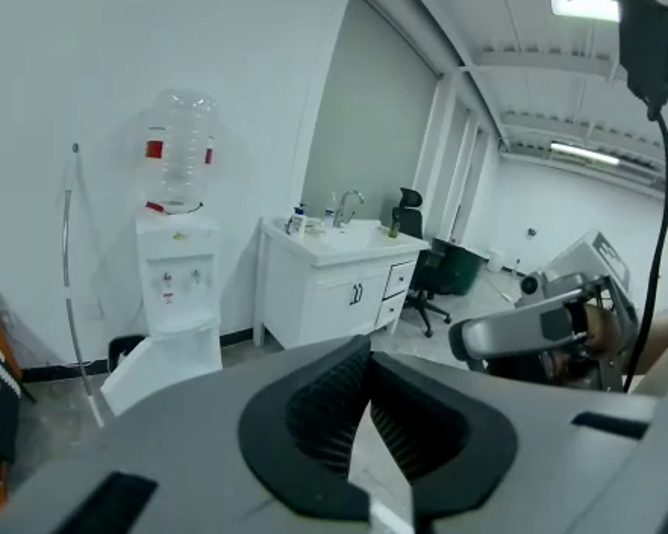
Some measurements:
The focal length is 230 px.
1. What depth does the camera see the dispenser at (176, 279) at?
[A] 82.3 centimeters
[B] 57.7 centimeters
[A]
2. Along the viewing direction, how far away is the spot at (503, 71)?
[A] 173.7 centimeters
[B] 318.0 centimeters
[A]
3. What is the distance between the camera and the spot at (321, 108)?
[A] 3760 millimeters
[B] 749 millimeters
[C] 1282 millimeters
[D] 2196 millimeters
[C]
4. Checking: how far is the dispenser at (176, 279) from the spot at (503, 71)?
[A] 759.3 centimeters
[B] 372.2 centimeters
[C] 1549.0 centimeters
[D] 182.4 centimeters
[B]
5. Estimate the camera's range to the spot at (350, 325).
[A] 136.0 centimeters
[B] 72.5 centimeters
[A]
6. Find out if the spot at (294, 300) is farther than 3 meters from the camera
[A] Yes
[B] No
[B]
